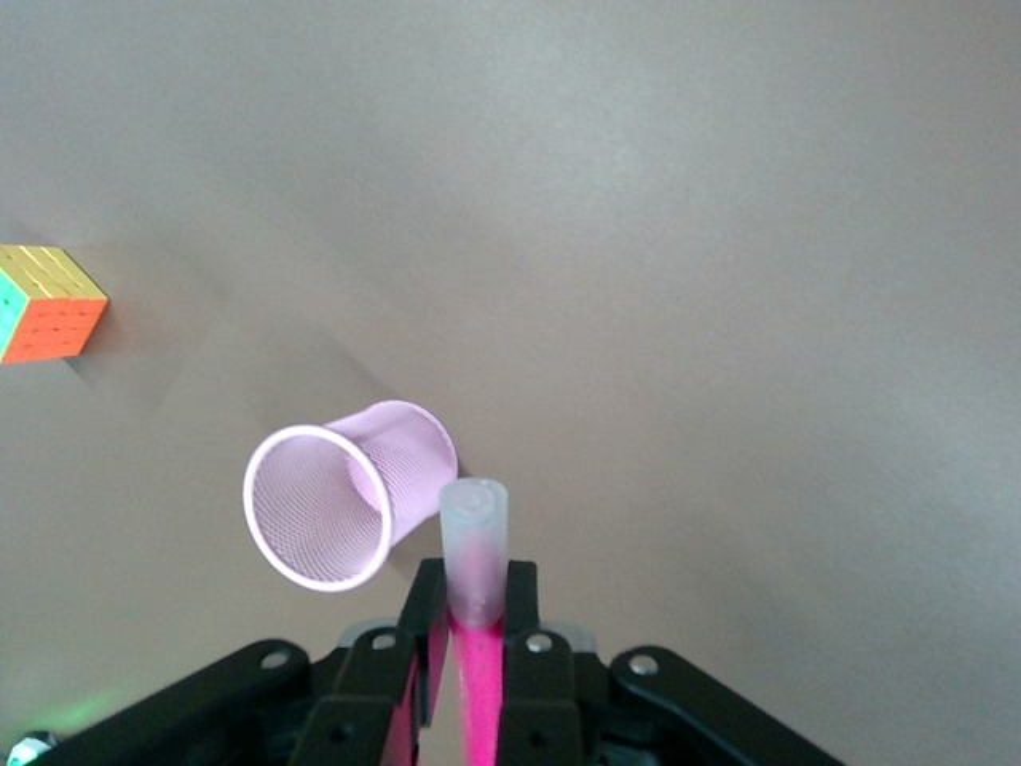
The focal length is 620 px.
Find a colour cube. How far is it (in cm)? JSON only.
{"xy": [50, 302], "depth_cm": 42.3}
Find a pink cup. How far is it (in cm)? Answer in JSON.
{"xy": [337, 495], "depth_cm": 40.0}
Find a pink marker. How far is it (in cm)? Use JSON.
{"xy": [474, 552], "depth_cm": 14.4}
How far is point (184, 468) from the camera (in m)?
0.467
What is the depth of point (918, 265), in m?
0.303
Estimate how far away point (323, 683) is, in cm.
11.3
